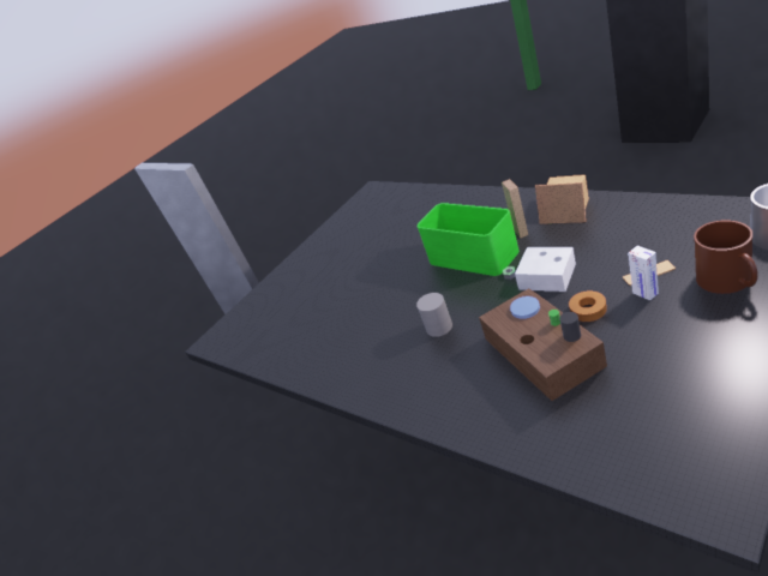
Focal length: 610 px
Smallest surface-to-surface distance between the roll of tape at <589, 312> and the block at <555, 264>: 4 centimetres
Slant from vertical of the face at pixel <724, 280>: 0°
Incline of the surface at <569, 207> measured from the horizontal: 77°
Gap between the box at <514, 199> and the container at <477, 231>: 4 centimetres
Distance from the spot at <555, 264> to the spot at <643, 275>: 18 centimetres
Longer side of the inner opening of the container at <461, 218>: 19 centimetres
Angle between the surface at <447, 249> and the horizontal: 90°
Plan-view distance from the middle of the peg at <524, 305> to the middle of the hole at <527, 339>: 8 centimetres
